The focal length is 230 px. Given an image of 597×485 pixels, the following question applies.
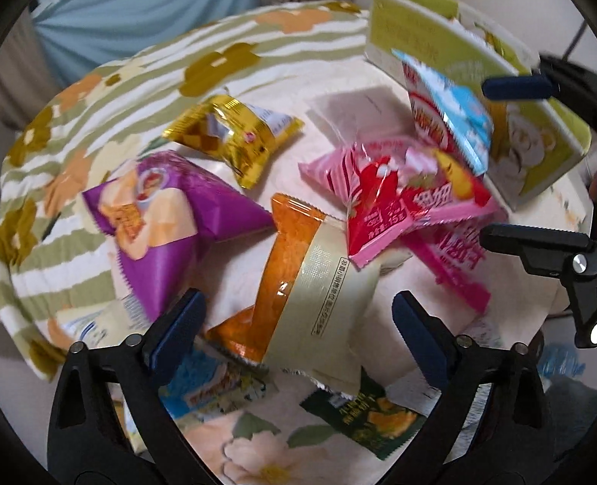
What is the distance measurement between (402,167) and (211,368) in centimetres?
16.1

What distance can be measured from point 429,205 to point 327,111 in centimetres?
13.8

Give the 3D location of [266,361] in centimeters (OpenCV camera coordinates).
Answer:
(-1.9, 7.1, 12.5)

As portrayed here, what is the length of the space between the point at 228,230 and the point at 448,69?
266mm

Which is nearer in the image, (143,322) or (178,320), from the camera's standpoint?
(178,320)

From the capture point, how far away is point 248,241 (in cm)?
18.5

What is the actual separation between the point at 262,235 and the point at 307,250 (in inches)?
2.60

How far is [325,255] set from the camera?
0.126 m

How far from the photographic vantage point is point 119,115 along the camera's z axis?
482 millimetres

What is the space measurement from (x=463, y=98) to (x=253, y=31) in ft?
2.675

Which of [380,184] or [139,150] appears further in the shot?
[139,150]

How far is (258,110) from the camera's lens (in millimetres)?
173

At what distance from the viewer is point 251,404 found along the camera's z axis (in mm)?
146

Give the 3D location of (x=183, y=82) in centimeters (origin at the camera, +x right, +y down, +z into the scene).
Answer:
(-34.4, -46.3, 50.7)

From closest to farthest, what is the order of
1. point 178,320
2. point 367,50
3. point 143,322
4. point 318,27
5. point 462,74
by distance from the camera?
1. point 178,320
2. point 143,322
3. point 462,74
4. point 367,50
5. point 318,27

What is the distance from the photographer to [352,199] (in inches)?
4.98

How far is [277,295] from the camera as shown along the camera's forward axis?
0.409 ft

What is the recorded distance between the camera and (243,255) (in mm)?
182

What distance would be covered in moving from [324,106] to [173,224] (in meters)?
0.174

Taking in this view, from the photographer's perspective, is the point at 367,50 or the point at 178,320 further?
the point at 367,50

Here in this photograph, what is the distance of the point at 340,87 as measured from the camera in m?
0.240

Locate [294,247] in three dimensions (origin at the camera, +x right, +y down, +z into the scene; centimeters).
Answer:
(-0.2, 0.3, 13.3)

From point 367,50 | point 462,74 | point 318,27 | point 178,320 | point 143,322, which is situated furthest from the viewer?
point 318,27
